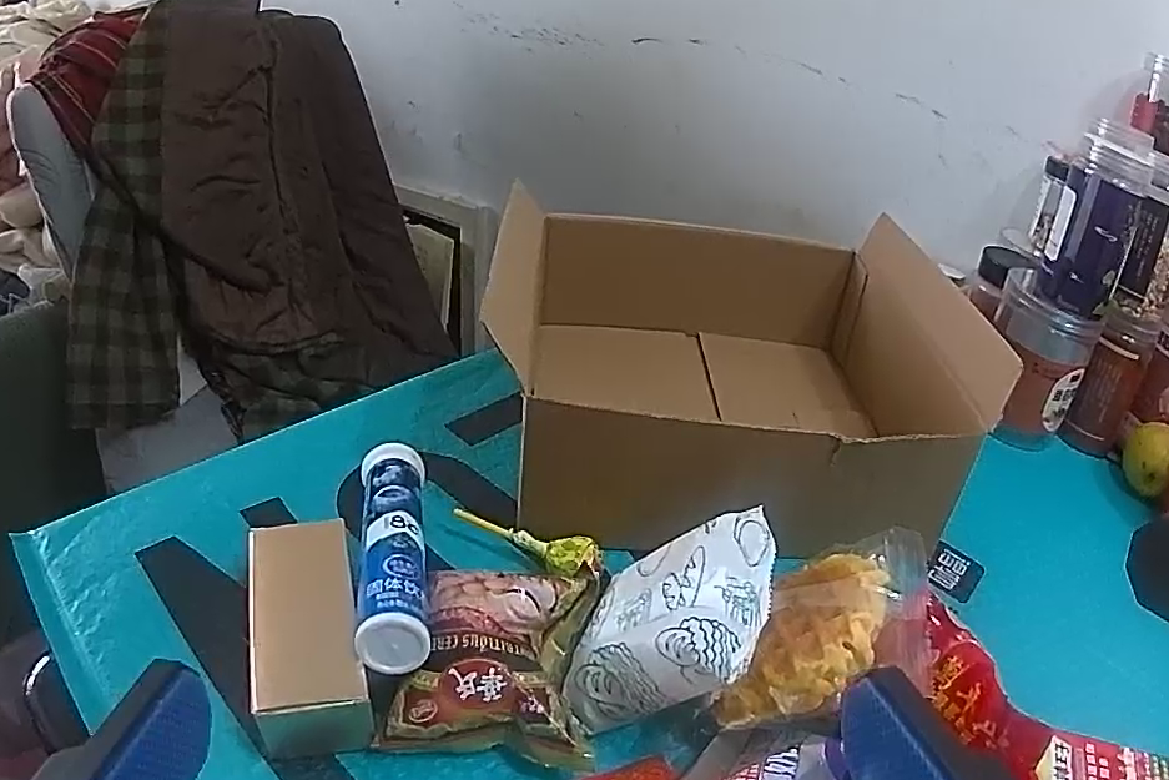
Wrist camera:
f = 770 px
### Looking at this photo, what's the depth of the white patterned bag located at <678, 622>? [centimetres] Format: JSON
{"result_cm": 26.2}

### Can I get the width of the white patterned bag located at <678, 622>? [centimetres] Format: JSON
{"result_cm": 8.8}

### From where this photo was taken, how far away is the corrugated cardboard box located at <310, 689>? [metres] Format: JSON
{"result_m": 0.262}

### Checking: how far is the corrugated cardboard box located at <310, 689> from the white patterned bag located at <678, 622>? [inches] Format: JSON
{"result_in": 5.3}

